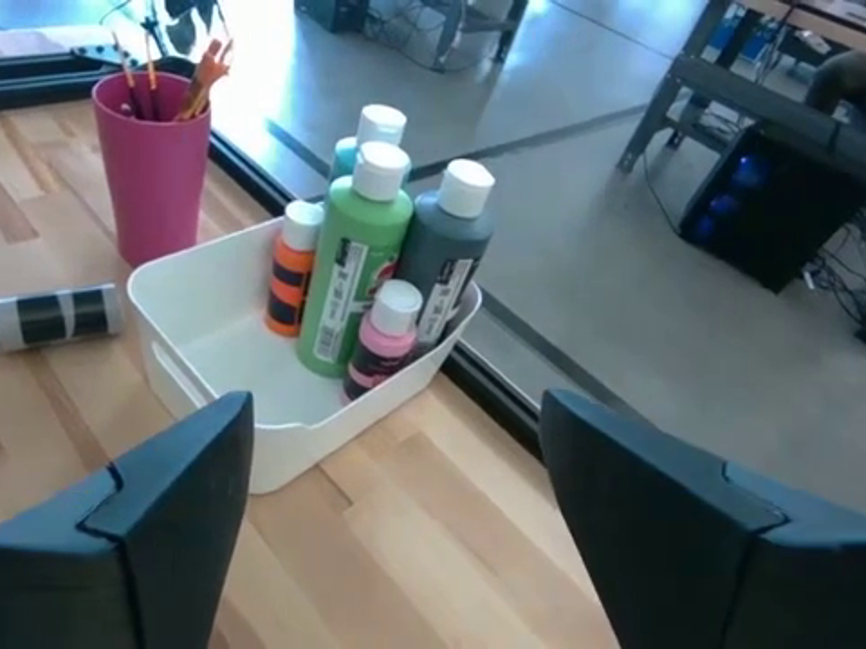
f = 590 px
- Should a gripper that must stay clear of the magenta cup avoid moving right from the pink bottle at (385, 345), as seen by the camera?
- no
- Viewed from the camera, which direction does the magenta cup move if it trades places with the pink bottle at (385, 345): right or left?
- right
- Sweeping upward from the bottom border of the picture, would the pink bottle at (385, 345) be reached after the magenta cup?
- no
